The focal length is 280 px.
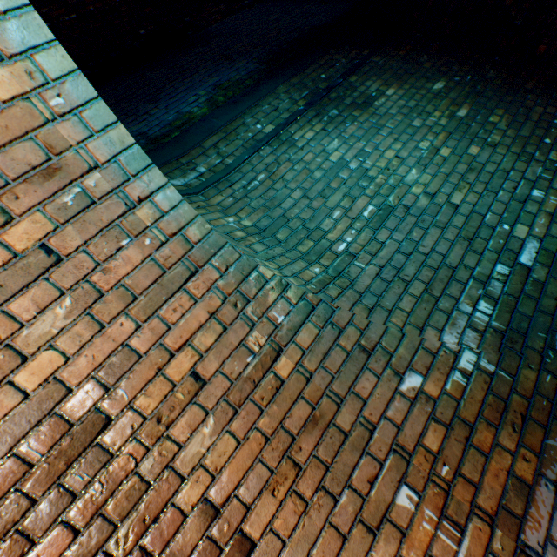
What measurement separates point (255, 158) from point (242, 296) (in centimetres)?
164

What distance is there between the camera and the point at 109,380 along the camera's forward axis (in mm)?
1084

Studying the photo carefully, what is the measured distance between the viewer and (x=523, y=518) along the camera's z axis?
116 centimetres

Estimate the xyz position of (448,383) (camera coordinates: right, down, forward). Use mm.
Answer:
(859, 529, 1405)

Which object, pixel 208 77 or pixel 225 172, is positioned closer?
pixel 225 172

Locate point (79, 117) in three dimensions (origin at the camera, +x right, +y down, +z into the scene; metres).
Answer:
(-0.73, -0.59, 1.03)

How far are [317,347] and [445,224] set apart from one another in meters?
1.39

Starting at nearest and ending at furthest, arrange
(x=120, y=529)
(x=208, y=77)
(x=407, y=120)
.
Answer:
(x=120, y=529) < (x=407, y=120) < (x=208, y=77)

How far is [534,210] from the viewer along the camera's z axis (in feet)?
6.64

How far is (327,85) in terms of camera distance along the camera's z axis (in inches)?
120

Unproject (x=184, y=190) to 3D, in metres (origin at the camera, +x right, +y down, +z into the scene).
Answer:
(-0.73, -0.69, 2.18)

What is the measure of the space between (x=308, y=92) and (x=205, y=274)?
9.00 ft

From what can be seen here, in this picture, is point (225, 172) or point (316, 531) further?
point (225, 172)

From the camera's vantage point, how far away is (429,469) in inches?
48.7

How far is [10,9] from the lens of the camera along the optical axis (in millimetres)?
871

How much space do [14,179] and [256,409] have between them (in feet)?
4.12

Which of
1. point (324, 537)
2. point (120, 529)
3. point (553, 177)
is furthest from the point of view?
point (553, 177)

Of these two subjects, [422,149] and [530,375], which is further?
[422,149]

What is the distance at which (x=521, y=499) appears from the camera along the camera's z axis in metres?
1.19

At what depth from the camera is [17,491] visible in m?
0.94

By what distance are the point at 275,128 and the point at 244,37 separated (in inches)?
89.3

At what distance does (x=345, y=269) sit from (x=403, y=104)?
2134 millimetres

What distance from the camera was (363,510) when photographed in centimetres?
116
